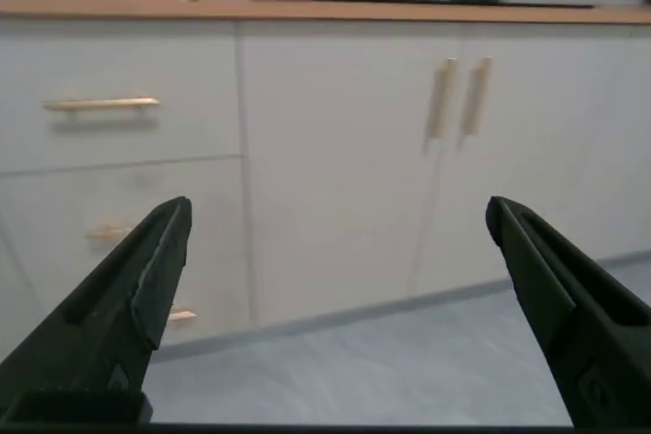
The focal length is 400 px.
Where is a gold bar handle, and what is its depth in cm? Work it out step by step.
Position in the image: (437, 124)
Edges: (434, 136), (449, 58)
Span in the image = √((449 - 434)² + (136 - 58)²) = 79 px
True span ≈ 16.2 cm
Depth = focal length × true span / span in the image = 400 × 16.2 / 79 = 82.0 cm
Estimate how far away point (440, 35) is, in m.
0.726
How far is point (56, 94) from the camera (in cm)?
58.8
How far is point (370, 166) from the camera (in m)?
0.851
